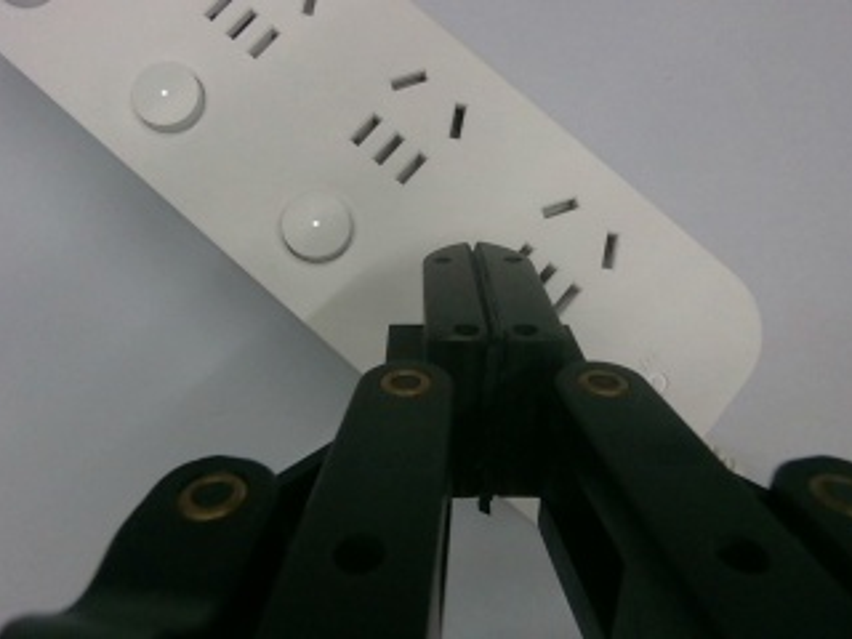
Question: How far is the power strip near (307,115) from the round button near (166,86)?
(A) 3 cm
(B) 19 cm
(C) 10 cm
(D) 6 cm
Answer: (A) 3 cm

